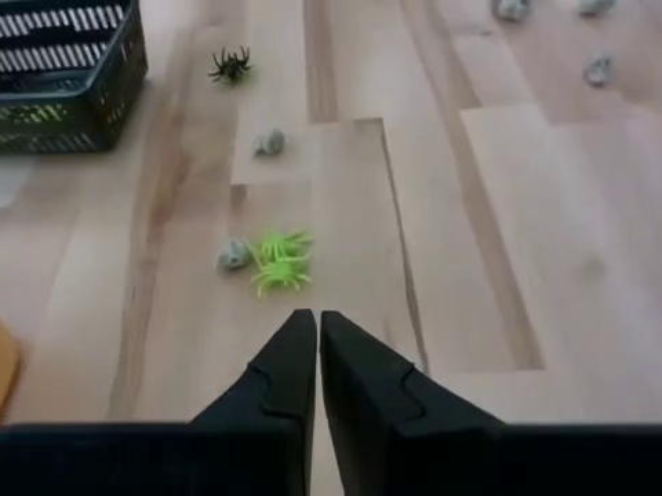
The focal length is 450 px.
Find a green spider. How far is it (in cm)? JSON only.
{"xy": [283, 273], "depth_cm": 20.5}
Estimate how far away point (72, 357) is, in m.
0.199
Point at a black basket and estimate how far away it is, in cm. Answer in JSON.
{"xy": [11, 77], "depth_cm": 33.5}
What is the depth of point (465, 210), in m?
0.216
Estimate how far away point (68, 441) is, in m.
0.035
